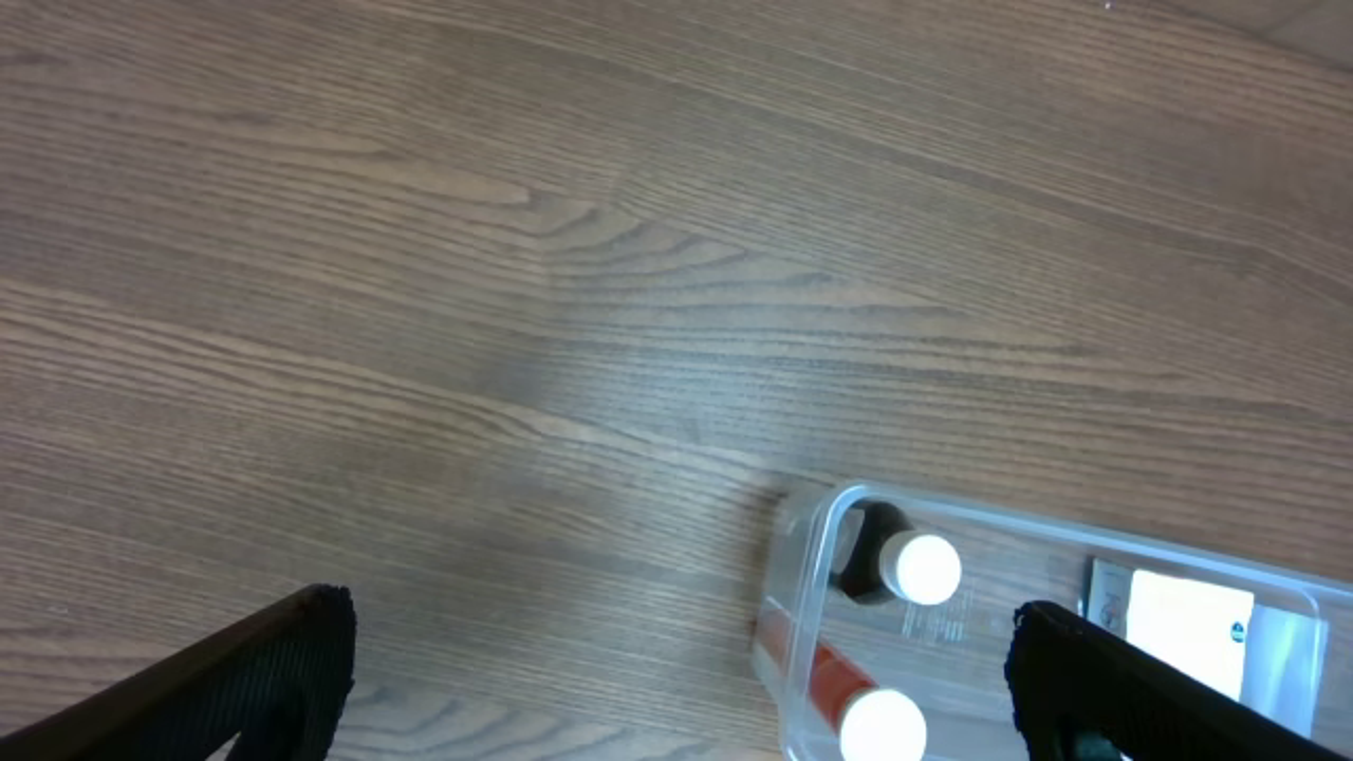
> Suppose the photo fades out column by column, beginning on the right. Is the container near column 927, row 647 gone before the middle of the picture?
yes
> Where should a text box go to avoid covering the container near column 927, row 647, left or right?
left
> Suppose the white cap near column 918, row 559 gets nudged to the right in the picture; would it end up more centred?
no
